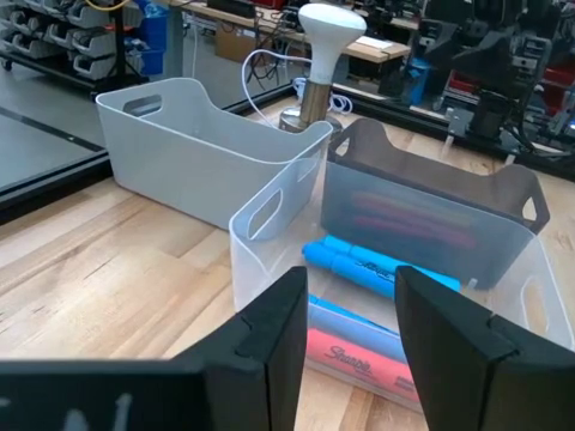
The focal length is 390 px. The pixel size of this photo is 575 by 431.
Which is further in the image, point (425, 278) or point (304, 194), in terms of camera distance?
point (304, 194)

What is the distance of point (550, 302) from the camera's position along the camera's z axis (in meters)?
0.228

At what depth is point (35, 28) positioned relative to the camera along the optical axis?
3.023 meters

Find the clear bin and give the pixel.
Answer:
[259, 235]

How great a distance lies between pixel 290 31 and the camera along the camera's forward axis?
6.738 ft

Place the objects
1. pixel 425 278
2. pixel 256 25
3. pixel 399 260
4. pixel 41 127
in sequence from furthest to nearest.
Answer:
pixel 41 127 > pixel 256 25 > pixel 399 260 > pixel 425 278

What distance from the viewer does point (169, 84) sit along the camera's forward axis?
0.436 m

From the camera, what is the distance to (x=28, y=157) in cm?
215.8

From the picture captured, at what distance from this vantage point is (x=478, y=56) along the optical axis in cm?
46.9

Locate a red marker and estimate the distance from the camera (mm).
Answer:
(351,352), 235 mm

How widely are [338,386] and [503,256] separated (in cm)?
17.9

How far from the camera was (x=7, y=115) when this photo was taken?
253.0 cm

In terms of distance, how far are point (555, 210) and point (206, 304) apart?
0.500 m

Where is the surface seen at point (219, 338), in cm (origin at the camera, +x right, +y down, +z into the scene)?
(-1.1, 2.1, 6.6)

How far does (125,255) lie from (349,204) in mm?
187

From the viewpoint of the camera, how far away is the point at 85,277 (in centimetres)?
28.4

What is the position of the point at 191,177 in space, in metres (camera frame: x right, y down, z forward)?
(-0.081, -0.032, 0.338)

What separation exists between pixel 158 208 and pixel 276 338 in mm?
328

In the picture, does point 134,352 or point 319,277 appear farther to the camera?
point 319,277
